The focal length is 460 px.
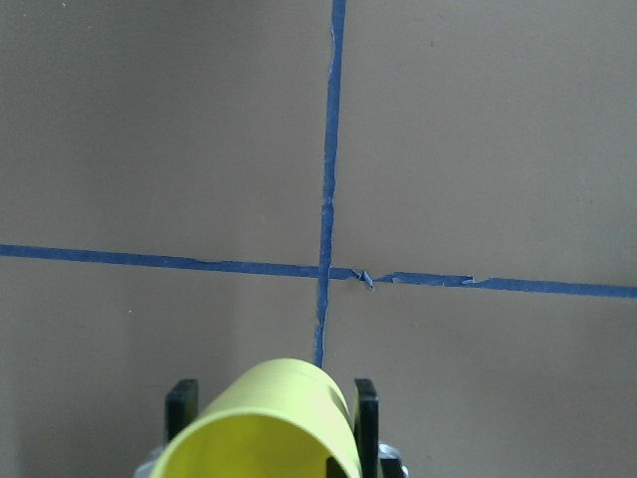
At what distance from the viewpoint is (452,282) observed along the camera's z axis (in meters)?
0.387

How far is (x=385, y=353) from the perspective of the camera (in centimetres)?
39.9

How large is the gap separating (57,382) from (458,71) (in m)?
0.435

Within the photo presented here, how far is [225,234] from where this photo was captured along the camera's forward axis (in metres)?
0.386

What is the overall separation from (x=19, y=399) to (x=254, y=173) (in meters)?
0.300

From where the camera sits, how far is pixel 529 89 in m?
0.359

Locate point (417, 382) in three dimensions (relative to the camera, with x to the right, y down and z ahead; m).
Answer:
(0.086, 0.127, 0.403)

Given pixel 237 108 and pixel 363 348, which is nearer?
pixel 237 108

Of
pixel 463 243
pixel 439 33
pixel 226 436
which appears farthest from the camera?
pixel 463 243

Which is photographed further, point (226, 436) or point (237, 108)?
point (237, 108)

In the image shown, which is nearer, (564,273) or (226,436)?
(226,436)

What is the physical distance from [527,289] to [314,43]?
0.871 feet

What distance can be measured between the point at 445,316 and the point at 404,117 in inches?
6.67

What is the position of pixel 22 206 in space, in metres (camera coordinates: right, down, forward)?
(-0.251, -0.026, 0.387)

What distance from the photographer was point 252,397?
0.155 metres

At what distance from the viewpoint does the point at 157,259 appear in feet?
1.283

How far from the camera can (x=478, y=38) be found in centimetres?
35.4

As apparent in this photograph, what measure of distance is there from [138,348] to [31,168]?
0.176 meters

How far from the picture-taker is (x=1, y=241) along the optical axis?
0.393 meters

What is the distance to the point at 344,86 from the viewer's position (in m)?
0.363

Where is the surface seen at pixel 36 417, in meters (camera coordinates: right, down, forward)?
(-0.260, 0.165, 0.420)

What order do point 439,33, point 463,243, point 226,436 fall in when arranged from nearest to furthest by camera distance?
point 226,436, point 439,33, point 463,243

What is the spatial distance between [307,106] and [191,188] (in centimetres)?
11.6
